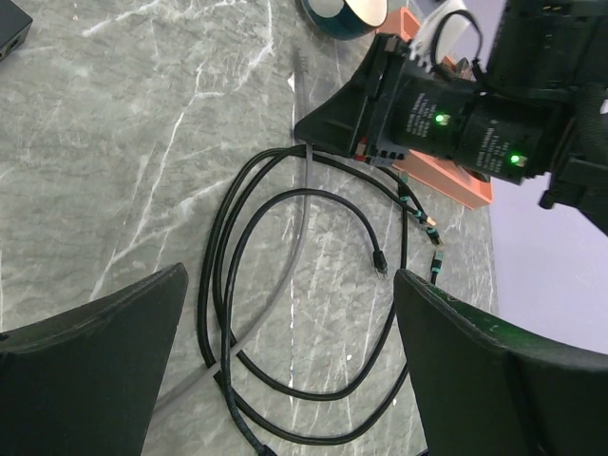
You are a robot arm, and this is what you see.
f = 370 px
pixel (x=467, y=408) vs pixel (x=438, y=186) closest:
pixel (x=467, y=408)
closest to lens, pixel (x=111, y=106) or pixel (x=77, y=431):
pixel (x=77, y=431)
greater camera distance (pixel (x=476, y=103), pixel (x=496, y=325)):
pixel (x=476, y=103)
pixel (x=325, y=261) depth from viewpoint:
39 centimetres
